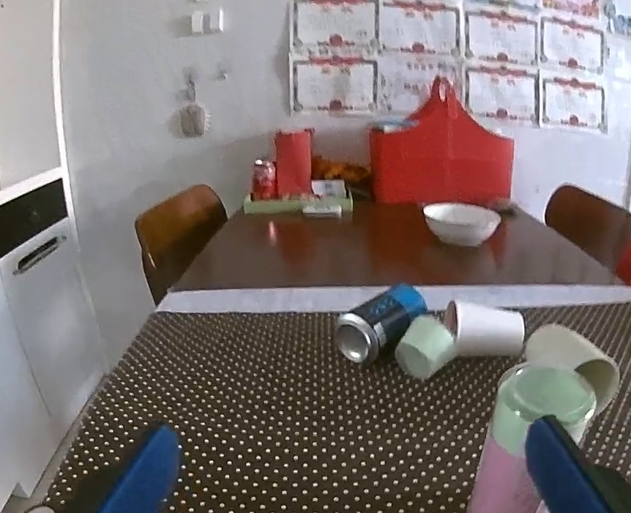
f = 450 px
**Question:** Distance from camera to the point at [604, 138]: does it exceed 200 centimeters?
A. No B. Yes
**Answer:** A. No

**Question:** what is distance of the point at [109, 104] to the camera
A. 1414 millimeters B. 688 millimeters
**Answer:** A. 1414 millimeters

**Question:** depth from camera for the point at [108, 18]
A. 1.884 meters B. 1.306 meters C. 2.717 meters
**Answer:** B. 1.306 meters

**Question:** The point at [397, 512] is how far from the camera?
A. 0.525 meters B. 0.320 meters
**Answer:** B. 0.320 meters

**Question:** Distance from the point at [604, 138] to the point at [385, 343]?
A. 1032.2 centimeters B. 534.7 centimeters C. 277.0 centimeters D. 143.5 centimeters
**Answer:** D. 143.5 centimeters

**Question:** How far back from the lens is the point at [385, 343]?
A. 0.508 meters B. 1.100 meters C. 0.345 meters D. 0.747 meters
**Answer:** A. 0.508 meters

